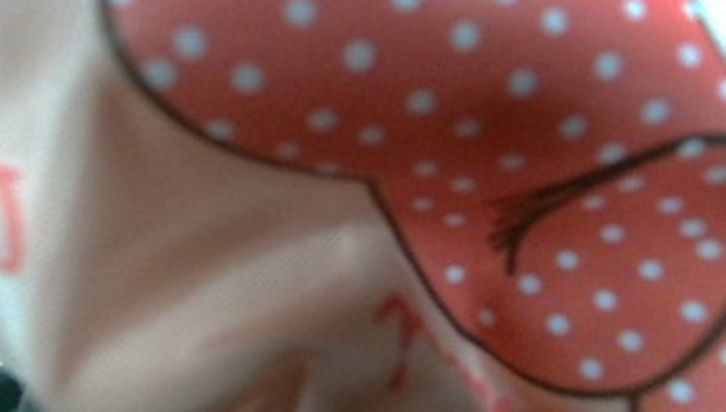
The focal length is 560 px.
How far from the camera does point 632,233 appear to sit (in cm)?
5.6

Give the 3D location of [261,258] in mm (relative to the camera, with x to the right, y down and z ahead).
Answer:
(-10, 5, 56)

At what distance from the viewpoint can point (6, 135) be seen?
0.050 metres

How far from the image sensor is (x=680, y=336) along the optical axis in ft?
0.183

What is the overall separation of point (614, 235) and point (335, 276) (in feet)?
0.093

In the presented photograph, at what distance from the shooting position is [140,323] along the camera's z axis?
0.182ft

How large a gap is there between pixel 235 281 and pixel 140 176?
13mm

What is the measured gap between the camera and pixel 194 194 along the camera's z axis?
0.052 m

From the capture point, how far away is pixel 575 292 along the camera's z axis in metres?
0.057

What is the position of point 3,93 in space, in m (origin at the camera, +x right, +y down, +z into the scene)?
(-0.032, -0.010, 0.050)

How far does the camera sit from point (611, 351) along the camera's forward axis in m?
0.057

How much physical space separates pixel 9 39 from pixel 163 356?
0.104 feet

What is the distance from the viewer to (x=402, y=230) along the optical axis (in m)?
0.057

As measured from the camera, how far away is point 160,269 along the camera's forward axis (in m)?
0.055

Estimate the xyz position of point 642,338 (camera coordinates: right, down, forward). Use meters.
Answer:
(0.028, 0.014, 0.056)
